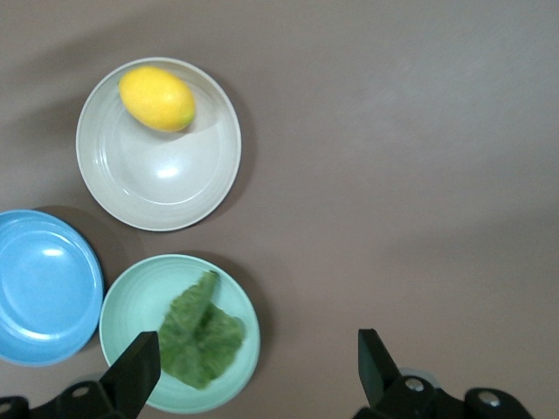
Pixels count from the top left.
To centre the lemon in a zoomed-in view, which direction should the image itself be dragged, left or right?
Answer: right
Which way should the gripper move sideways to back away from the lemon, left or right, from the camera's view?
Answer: right
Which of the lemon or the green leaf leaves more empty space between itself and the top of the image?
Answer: the green leaf
